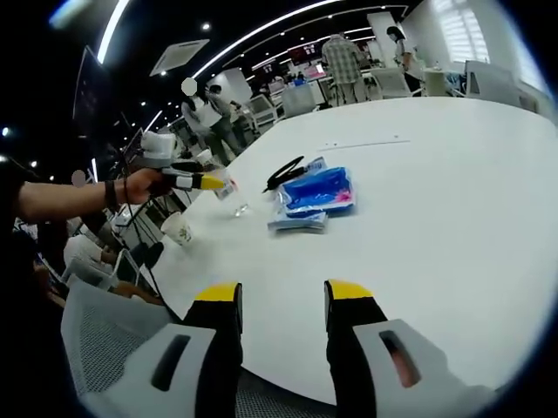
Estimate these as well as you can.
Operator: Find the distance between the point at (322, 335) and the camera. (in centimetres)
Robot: Maybe 17.1 cm.
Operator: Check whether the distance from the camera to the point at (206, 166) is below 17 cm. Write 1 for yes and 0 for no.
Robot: 0
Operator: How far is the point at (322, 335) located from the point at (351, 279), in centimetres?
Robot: Around 8.2 cm, point to point.
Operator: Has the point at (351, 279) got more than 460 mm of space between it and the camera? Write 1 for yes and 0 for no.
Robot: 0
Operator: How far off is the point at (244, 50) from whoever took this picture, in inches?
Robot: I'd estimate 157.4 in.
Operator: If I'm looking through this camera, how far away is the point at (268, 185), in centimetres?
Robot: 44.9 cm or so.
